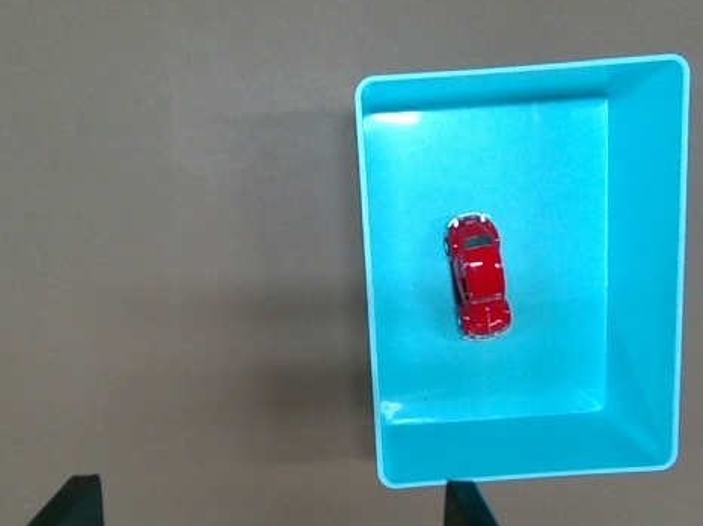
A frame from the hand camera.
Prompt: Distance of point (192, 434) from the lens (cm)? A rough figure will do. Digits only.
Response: 56

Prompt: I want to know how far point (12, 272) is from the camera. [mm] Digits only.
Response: 528

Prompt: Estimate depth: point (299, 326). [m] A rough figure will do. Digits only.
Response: 0.55

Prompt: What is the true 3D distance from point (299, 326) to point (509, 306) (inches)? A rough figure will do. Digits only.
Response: 8

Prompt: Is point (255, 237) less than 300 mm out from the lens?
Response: nope

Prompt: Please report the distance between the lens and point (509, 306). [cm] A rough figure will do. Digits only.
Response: 53

